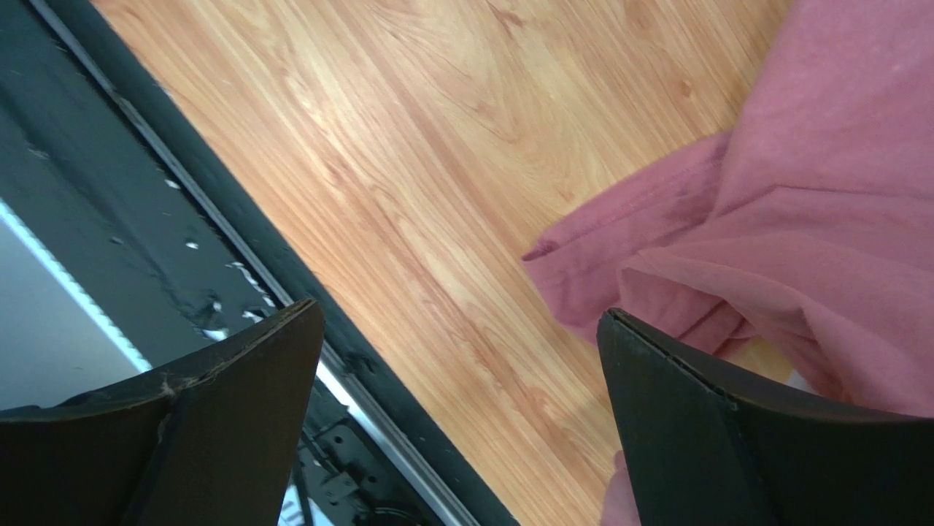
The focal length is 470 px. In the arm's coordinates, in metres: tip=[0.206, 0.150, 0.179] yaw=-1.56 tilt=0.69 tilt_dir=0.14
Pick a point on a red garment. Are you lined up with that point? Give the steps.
Red garment: at (789, 225)
Where the gripper would land if it went straight down: (490, 239)
Offset right in the picture ≈ 0.154 m
Offset up in the picture ≈ 0.016 m
Picture right, in the arm's axes = (cos(yaw), sin(yaw)) = (cos(-1.56), sin(-1.56)) = (0.011, -1.000)
Picture up, in the arm's axes = (-sin(yaw), cos(yaw)) = (1.000, 0.011)
Move = offset right * picture right + offset up * picture up = 0.154 * (0.011, -1.000) + 0.016 * (1.000, 0.011) = (0.018, -0.154) m
Goal = tip + move = (0.206, 0.150) + (0.018, -0.154) = (0.224, -0.004) m
Distance to move = sqrt(0.018^2 + (-0.154)^2) = 0.155 m
Lined up (within 0.02 m)? 0.155 >= 0.02, so no
